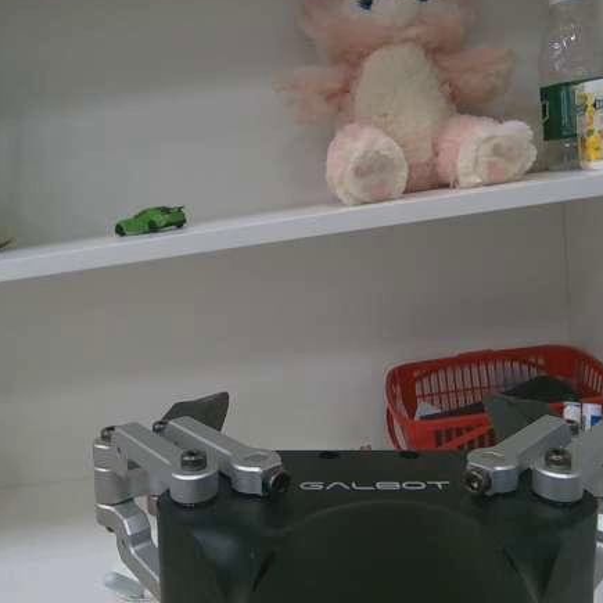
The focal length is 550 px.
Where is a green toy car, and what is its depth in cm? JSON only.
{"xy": [150, 222], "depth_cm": 54.0}
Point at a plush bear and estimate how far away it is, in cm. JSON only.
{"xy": [404, 76], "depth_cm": 55.5}
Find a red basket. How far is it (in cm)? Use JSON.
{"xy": [494, 381], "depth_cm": 72.8}
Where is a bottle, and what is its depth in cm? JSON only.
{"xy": [570, 76], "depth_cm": 52.5}
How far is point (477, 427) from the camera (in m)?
0.556
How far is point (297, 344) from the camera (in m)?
0.737
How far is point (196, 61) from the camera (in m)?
0.669
